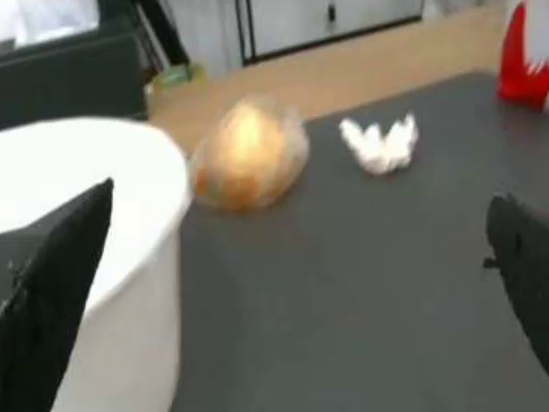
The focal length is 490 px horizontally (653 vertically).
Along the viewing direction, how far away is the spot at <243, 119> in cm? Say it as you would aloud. Forty-two centimetres
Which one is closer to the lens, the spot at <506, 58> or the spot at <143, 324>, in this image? The spot at <143, 324>
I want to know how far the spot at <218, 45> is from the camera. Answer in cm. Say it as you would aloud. Three hundred twenty-four centimetres
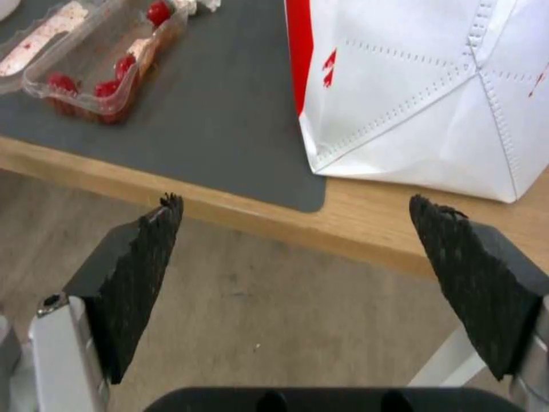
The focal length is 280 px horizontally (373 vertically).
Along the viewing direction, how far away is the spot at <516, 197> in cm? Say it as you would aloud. Twenty-five centimetres
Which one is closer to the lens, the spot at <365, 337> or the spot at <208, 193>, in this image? The spot at <208, 193>
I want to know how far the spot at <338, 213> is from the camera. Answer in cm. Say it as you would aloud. Twenty-five centimetres
